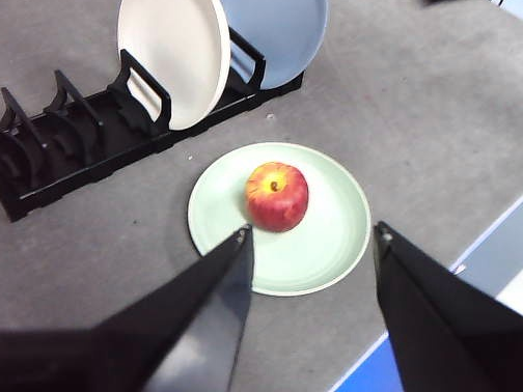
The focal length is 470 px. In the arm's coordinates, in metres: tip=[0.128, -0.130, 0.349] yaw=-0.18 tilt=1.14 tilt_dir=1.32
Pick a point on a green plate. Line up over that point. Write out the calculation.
Green plate: pixel (329, 257)
Spot straight below the gripper: below the picture
Offset right in the picture ≈ 0.071 m
Offset up in the picture ≈ 0.206 m
Picture right, in the arm's axes = (cos(yaw), sin(yaw)) = (cos(-0.18), sin(-0.18)) = (0.984, -0.179)
Picture up, in the arm's axes = (-sin(yaw), cos(yaw)) = (0.179, 0.984)
Move = offset right × picture right + offset up × picture up = 0.071 × (0.984, -0.179) + 0.206 × (0.179, 0.984) = (0.107, 0.190) m
Target = tip + move = (0.128, -0.130) + (0.107, 0.190) = (0.235, 0.060) m
Distance to move = √(0.107² + 0.190²) = 0.218 m
Lined up already (within 0.02 m)? 0.218 ≥ 0.02, so no
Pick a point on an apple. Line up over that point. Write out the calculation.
Apple: pixel (278, 197)
Spot straight below the gripper: below the picture
Offset right in the picture ≈ 0.007 m
Offset up in the picture ≈ 0.235 m
Picture right, in the arm's axes = (cos(yaw), sin(yaw)) = (cos(-0.18), sin(-0.18)) = (0.984, -0.179)
Picture up, in the arm's axes = (-sin(yaw), cos(yaw)) = (0.179, 0.984)
Move = offset right × picture right + offset up × picture up = 0.007 × (0.984, -0.179) + 0.235 × (0.179, 0.984) = (0.049, 0.230) m
Target = tip + move = (0.128, -0.130) + (0.049, 0.230) = (0.177, 0.100) m
Distance to move = √(0.049² + 0.230²) = 0.235 m
Lined up already (within 0.02 m)? 0.235 ≥ 0.02, so no
